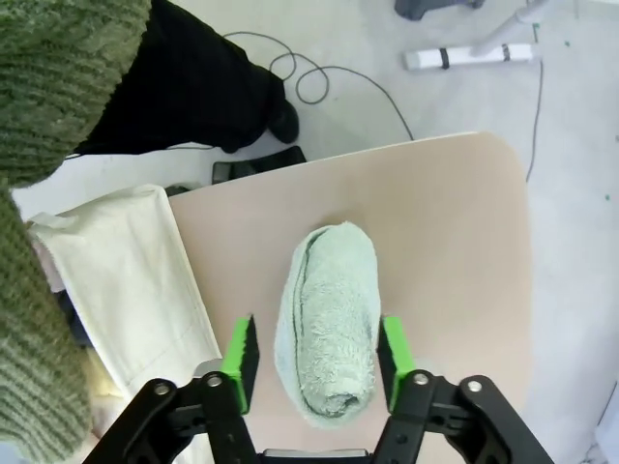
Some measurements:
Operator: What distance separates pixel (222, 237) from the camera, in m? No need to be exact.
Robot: 0.33 meters
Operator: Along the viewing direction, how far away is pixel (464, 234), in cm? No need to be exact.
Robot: 29 centimeters
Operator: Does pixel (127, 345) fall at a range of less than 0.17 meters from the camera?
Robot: no
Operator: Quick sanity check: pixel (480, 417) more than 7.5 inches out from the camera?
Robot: no
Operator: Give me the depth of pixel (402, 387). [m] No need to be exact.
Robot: 0.10 meters
